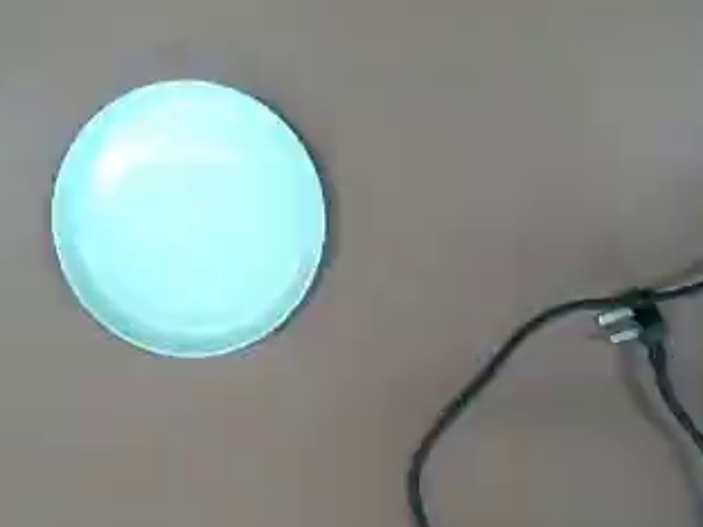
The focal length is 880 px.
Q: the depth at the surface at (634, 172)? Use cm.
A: About 60.9 centimetres
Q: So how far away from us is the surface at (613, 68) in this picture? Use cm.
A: About 60.2 centimetres
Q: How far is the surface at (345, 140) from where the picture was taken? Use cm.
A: About 60.3 centimetres
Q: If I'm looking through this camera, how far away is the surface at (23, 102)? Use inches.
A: About 23.4 inches
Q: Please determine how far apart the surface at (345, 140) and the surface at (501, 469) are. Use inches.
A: About 10.2 inches
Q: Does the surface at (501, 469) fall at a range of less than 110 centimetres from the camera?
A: Yes
